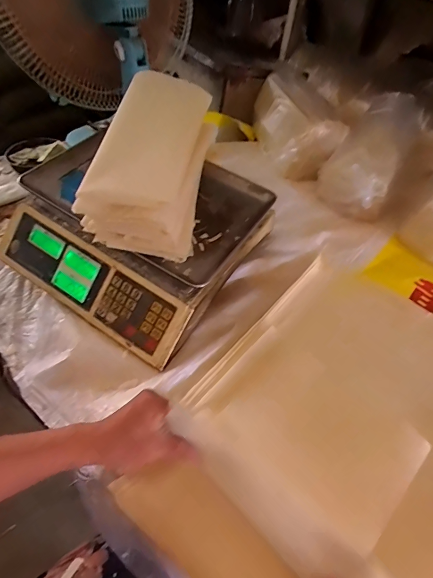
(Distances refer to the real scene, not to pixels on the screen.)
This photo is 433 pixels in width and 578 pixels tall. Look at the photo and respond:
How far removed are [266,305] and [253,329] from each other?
5.1 centimetres

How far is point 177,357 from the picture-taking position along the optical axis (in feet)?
1.569

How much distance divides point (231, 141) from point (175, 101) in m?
0.399

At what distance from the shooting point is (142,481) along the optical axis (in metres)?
0.380

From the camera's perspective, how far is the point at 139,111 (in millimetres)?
456

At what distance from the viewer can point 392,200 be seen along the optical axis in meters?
0.680

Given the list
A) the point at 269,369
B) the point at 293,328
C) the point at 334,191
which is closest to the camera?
the point at 269,369

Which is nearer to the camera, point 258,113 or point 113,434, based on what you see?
point 113,434

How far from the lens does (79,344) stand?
465 millimetres

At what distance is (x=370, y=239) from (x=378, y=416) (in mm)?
349

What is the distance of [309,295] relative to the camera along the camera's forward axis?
54.8 cm

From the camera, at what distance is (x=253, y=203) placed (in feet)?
1.762

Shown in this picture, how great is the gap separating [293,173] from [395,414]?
0.509 meters

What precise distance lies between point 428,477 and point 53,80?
0.903 m

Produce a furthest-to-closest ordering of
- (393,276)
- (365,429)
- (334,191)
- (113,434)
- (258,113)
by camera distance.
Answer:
(258,113)
(334,191)
(393,276)
(365,429)
(113,434)

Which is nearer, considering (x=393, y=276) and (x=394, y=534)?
(x=394, y=534)

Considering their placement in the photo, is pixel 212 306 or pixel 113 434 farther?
pixel 212 306

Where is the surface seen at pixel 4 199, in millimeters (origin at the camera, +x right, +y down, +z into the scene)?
(-447, -188, 706)

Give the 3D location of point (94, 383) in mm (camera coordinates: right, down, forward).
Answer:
(-165, 127, 451)

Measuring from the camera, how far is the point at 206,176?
0.567 m

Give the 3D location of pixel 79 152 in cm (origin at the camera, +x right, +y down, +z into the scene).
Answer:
(-22.5, -22.5, 55.2)

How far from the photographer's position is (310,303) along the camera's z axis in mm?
537

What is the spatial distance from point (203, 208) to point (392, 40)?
37.88 inches
